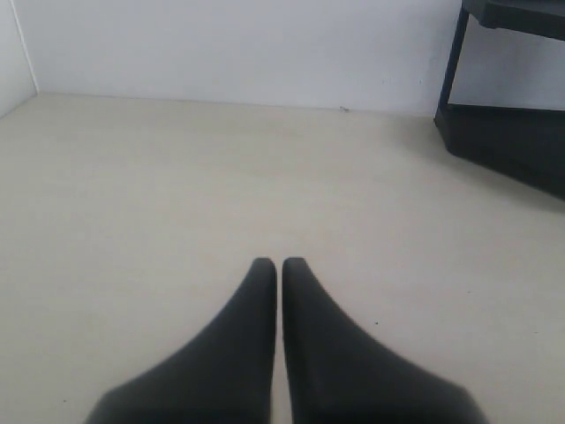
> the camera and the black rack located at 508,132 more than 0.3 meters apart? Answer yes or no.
yes
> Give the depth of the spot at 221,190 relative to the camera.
0.491 meters
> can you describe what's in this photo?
a mostly empty, light beige surface fills most of the view, with a plain white wall behind it. part of a black structure with a base and an upper shelf-like piece is at the right edge. two dark gripper fingers point up from the bottom.
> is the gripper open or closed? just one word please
closed
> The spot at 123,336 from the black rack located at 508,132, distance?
0.524 meters
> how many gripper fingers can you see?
two fingers
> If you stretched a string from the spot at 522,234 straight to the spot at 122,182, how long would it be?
0.426 meters
